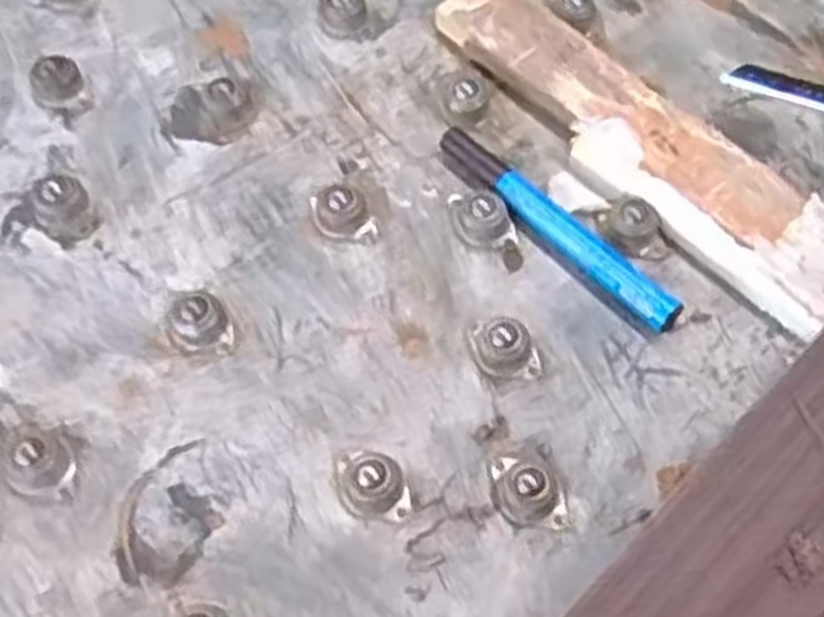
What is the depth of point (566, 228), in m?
0.543
